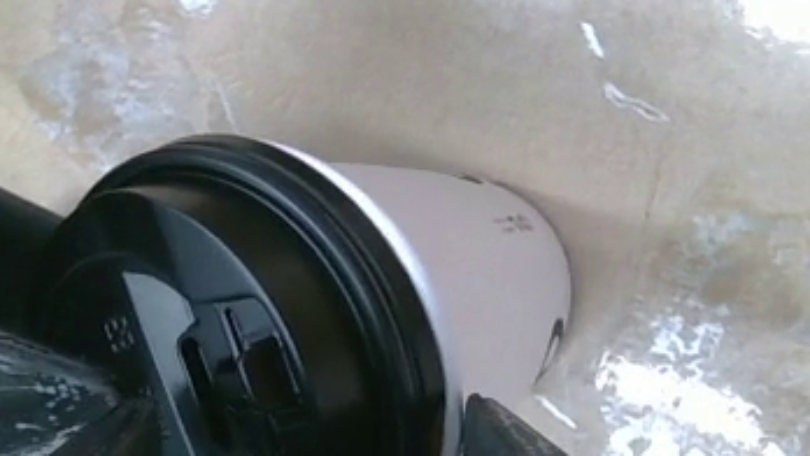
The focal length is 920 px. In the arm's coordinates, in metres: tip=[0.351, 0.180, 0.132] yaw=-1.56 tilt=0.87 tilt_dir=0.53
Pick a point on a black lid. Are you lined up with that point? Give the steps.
Black lid: at (217, 271)
Where the gripper would land if it went straight down: (307, 417)
Offset right in the image: about -0.008 m
Offset up in the image: about 0.024 m
Image right, in the arm's axes = (cos(yaw), sin(yaw)) = (cos(-1.56), sin(-1.56)) = (0.011, -1.000)
Image up, in the arm's axes = (-sin(yaw), cos(yaw)) = (1.000, 0.011)
Move = offset right * image right + offset up * image up = -0.008 * (0.011, -1.000) + 0.024 * (1.000, 0.011) = (0.024, 0.008) m
New position = tip + move = (0.351, 0.180) + (0.024, 0.008) = (0.375, 0.188) m
Distance to move = sqrt(0.024^2 + 0.008^2) = 0.025 m
Lined up (within 0.02 m)? 0.025 >= 0.02, so no
